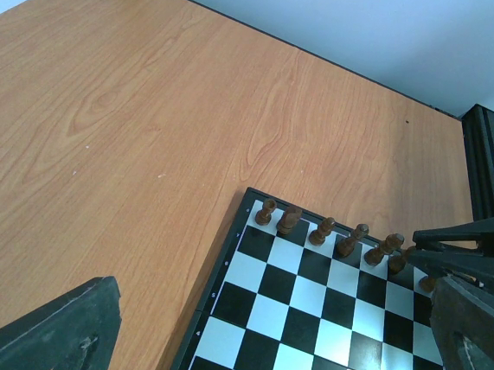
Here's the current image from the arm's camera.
the dark pawn at pixel (344, 246) depth along approach from the gripper tips - 21.7 cm
hand lateral shift for the chessboard at pixel (289, 311) - right 1.2 cm
vertical fingertip jog to the chessboard at pixel (289, 311) in wrist frame - down 16.8 cm
side shift to align with the dark pawn at pixel (344, 246) - right 7.1 cm
the chessboard at pixel (289, 311) depth from viewpoint - 30.6 cm
